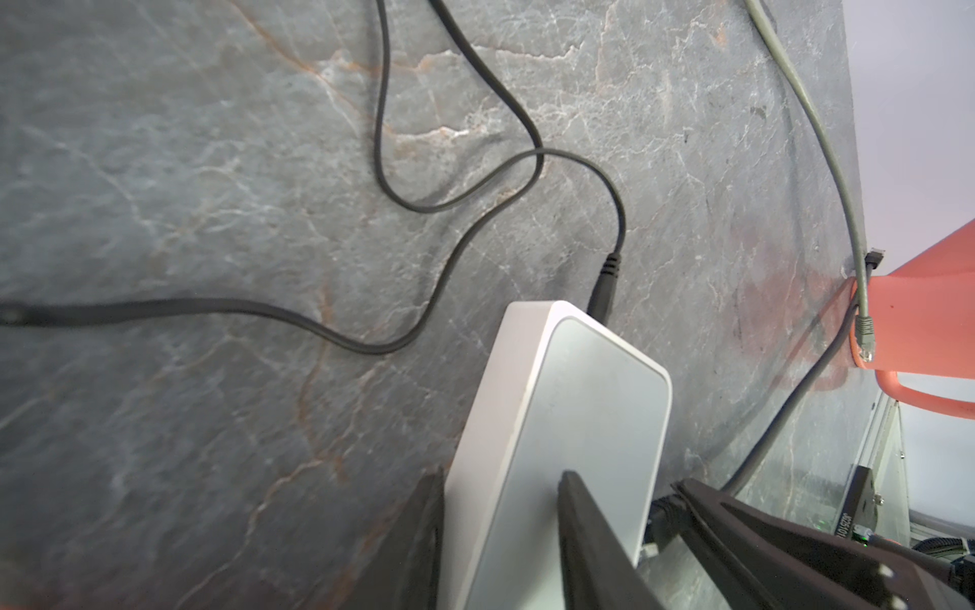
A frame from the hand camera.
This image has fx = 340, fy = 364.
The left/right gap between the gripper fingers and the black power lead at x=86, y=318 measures 7.4 centimetres left.
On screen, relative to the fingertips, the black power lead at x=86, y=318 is higher.
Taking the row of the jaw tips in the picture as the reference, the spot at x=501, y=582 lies below it.
